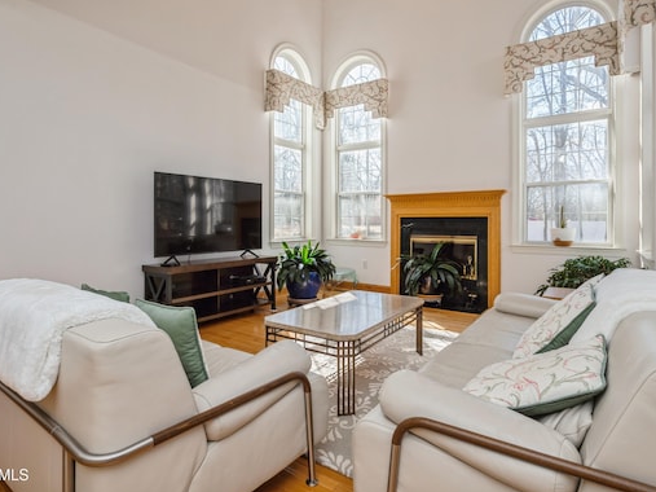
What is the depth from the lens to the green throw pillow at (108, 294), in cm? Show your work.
Opposite edges: (80, 287), (130, 298)
Physical span parallel to the image plane: about 24.6 cm
Apparent span = sqrt((130 - 80)^2 + (298 - 287)^2) = 51 px
Focal length: about 390 px
Distance = focal length * physical span / apparent span = 390 * 24.6 / 51 = 188.1 cm
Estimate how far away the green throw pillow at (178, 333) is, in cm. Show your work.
Opposite edges: (137, 299), (197, 386)
Physical span parallel to the image plane: about 37.8 cm
Apparent span = sqrt((197 - 137)^2 + (386 - 299)^2) = 106 px
Distance = focal length * physical span / apparent span = 390 * 37.8 / 106 = 139.1 cm
